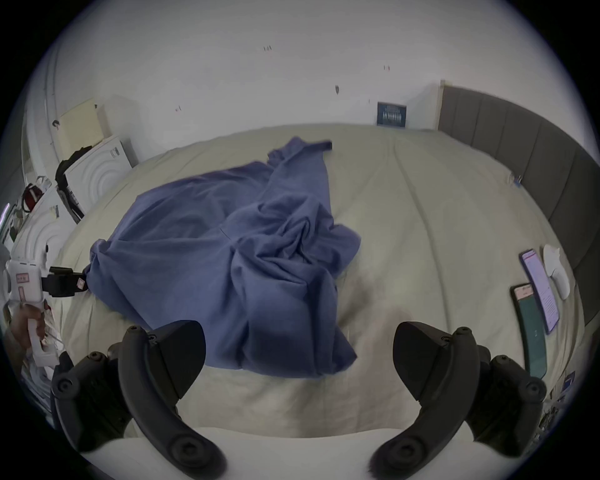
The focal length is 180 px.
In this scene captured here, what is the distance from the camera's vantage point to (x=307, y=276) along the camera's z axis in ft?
0.569

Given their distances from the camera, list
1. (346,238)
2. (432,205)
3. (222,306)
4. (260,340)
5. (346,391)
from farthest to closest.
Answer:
(432,205)
(346,238)
(222,306)
(260,340)
(346,391)

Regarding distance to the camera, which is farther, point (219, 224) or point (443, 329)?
point (219, 224)

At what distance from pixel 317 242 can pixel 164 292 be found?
0.665 feet

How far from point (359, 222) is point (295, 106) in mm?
896

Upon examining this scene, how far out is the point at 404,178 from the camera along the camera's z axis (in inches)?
11.63

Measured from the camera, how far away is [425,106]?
2.129 feet

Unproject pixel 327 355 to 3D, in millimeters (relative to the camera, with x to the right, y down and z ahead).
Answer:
(21, 91, 121)

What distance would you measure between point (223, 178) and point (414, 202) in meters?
0.360

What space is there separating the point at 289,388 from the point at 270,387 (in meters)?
0.016

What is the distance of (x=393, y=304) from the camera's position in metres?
0.149

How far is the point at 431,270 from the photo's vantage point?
6.54 inches

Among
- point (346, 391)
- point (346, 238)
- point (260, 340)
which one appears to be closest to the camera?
point (346, 391)

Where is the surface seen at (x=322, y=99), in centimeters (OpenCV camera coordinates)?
(11.9, -74.1, 74.3)

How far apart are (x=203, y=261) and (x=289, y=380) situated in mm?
158

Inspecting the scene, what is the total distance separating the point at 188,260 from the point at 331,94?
39.10 inches

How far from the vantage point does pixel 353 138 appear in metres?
0.489

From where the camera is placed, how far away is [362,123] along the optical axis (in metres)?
0.810

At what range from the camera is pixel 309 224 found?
0.231 metres

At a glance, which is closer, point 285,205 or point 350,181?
point 285,205

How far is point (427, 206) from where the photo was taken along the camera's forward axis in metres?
0.236

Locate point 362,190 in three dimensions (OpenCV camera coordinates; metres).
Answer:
(0.103, -0.083, 0.276)

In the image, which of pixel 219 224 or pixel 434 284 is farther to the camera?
pixel 219 224
